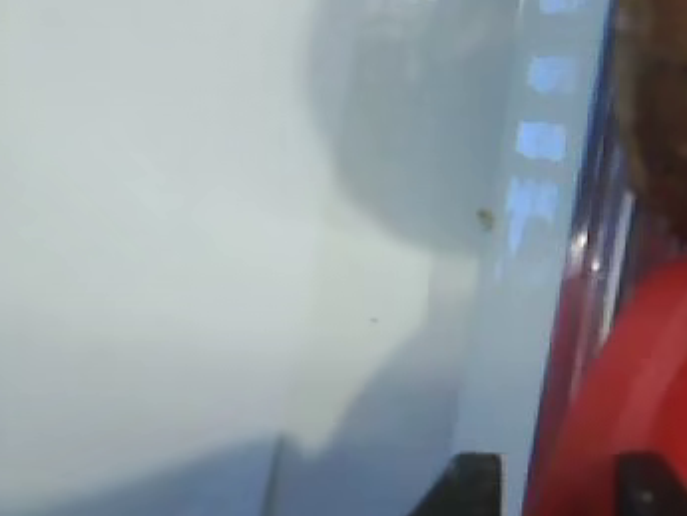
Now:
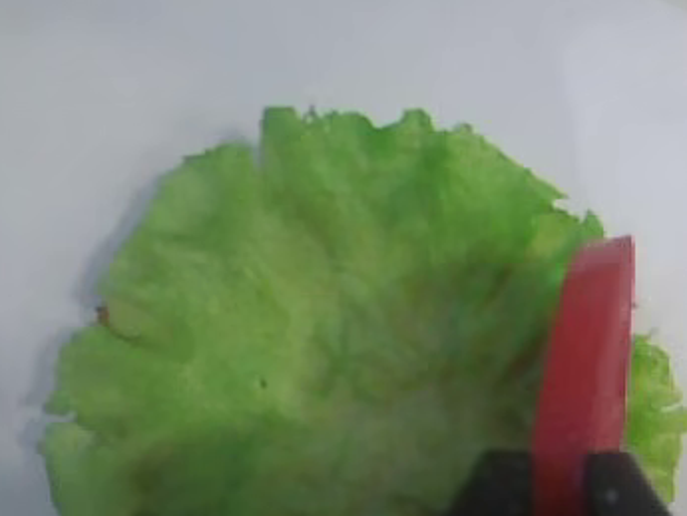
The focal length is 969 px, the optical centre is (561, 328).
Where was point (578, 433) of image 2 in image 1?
moved
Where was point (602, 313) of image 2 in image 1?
moved
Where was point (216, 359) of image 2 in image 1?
out of view
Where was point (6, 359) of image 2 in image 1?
out of view
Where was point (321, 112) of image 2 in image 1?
out of view
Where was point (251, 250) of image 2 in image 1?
out of view
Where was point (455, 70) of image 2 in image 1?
out of view
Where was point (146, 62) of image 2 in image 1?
out of view
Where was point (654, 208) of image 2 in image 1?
out of view
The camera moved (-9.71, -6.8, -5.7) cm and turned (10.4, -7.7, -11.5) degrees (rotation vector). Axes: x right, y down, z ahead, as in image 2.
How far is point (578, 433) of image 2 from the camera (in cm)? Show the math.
Match in image 1: it moved, so can't triangulate
Estimated depth ≈ 11.5 cm
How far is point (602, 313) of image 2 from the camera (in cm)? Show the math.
Match in image 1: it moved, so can't triangulate
Estimated depth ≈ 12.6 cm
